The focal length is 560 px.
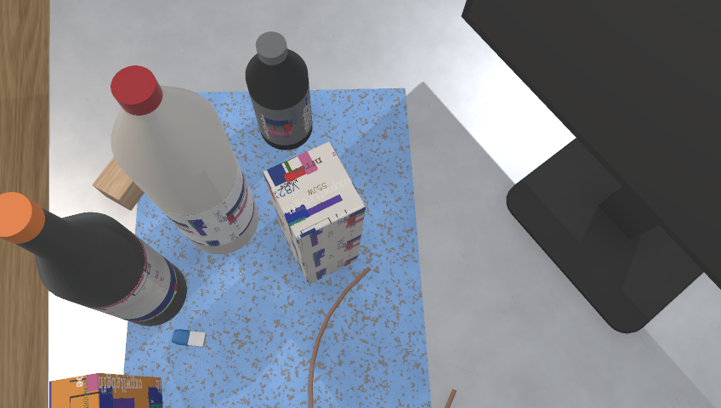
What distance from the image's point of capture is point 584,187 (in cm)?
69.7

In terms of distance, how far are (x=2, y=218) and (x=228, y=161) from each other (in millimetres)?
179

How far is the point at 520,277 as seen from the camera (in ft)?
2.191

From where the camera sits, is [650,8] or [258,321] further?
[258,321]

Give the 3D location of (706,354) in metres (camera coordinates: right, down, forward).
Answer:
(0.401, 0.175, 0.648)

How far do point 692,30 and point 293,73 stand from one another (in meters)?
0.356

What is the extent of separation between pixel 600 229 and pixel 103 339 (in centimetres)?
59.4

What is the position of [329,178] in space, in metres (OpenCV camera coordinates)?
(-0.026, -0.022, 0.476)

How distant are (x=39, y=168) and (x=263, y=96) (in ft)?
3.341

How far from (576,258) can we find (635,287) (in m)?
0.074

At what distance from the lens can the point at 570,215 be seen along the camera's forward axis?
68.5 cm

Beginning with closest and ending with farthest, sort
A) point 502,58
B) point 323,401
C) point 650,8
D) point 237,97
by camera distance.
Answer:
point 650,8 → point 323,401 → point 502,58 → point 237,97

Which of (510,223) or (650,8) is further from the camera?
(510,223)

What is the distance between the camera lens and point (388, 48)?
2.496ft

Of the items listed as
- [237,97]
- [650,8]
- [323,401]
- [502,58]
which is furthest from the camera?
[237,97]

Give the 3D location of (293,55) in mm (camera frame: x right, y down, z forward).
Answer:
(-70, -155, 583)

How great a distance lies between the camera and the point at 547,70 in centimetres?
60.3

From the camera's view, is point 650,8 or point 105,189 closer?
point 650,8

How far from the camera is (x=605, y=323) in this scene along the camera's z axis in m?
0.655

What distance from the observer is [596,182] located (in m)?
0.700

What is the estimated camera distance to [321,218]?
46.4 centimetres

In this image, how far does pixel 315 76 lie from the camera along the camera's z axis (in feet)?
2.437

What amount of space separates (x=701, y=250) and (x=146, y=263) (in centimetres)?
54.4
